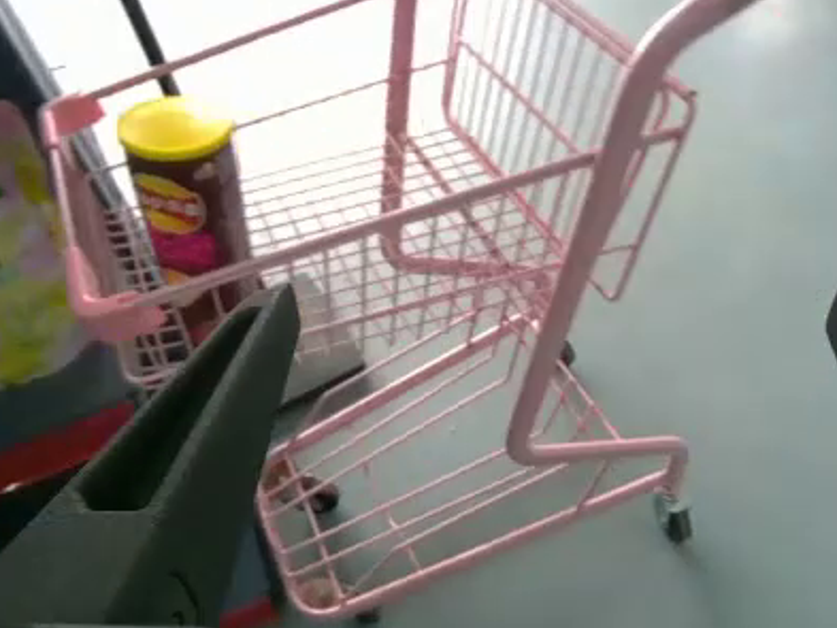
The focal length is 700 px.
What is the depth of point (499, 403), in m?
1.26
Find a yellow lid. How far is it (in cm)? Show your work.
Pixel: (171, 130)
Endpoints: (118, 128), (233, 128)
Apparent span = 233 − 118 = 115 px
Real span ≈ 7.0 cm
Distance = focal length × real span ÷ apparent span = 700 × 7.0 ÷ 115 = 42.6 cm
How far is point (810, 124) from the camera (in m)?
1.83
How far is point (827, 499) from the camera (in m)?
1.15
